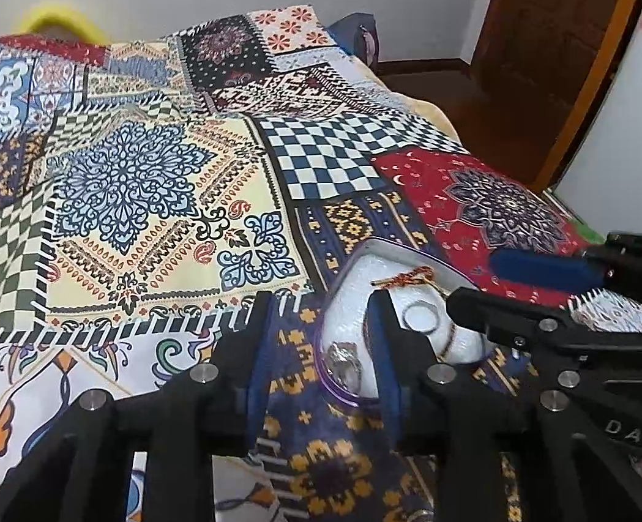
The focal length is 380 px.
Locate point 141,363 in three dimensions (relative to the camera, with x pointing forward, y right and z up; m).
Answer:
(0.182, -0.096, -0.058)

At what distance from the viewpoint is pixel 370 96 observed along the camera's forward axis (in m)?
0.510

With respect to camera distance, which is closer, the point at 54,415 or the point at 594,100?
the point at 54,415

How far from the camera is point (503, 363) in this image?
0.206m

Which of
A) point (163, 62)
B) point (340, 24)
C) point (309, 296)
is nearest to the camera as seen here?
point (309, 296)

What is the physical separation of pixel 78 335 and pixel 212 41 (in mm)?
573

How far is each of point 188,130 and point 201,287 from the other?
0.148 meters

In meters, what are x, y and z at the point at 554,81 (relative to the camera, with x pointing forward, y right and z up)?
(1.392, 1.124, 0.818)

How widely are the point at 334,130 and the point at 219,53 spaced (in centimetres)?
36.2

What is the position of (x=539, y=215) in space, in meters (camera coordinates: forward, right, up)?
(0.293, 0.194, 0.035)

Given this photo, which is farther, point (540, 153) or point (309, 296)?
point (540, 153)

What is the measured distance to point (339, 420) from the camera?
190 mm

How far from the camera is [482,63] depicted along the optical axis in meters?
1.755

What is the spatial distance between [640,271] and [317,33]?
65.5cm

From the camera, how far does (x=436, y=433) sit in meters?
0.066

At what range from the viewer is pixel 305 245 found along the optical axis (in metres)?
0.258

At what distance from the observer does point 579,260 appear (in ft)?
0.465

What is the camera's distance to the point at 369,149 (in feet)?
1.136

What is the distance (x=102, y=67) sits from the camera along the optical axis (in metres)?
0.468

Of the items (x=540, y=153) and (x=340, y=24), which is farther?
(x=540, y=153)

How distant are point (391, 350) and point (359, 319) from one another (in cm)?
11.4

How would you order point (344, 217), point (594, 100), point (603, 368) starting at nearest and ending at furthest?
point (603, 368) < point (344, 217) < point (594, 100)

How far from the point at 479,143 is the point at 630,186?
78.7 centimetres
